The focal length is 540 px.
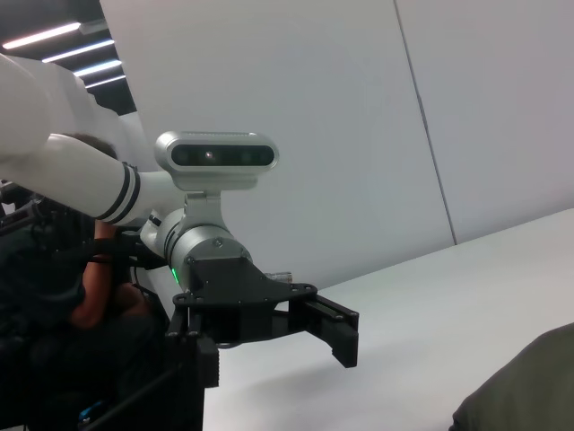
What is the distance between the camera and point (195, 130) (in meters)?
0.81

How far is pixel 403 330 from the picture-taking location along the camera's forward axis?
0.58m

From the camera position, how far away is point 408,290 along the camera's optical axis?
27.62 inches

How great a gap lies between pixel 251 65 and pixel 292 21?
0.09 m

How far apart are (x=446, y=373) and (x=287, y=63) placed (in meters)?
0.51

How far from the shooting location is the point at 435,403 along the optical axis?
426mm

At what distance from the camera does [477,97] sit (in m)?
0.84

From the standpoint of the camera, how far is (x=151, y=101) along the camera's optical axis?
2.615ft

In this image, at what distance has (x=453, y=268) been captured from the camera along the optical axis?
735 millimetres

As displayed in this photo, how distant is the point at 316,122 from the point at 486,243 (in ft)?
1.01

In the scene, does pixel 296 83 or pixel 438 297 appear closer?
pixel 438 297

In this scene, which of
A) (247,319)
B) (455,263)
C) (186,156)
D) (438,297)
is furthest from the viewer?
(455,263)

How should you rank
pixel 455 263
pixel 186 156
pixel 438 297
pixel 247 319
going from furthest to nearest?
pixel 455 263 → pixel 438 297 → pixel 186 156 → pixel 247 319

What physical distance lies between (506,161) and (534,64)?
15.3 centimetres

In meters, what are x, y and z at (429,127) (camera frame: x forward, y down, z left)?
(0.840, -0.136, -0.211)

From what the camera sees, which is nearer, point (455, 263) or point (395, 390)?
point (395, 390)

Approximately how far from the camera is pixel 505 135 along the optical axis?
0.85m

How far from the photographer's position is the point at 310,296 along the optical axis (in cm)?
37.1

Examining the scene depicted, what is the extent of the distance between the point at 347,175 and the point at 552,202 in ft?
1.10

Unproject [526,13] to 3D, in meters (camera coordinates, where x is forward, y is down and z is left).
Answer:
(0.834, -0.308, -0.356)

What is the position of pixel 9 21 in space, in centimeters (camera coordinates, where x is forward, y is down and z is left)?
(429.8, -153.3, 222.0)

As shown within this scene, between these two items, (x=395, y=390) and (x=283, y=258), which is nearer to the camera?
(x=395, y=390)

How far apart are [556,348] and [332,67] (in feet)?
1.85
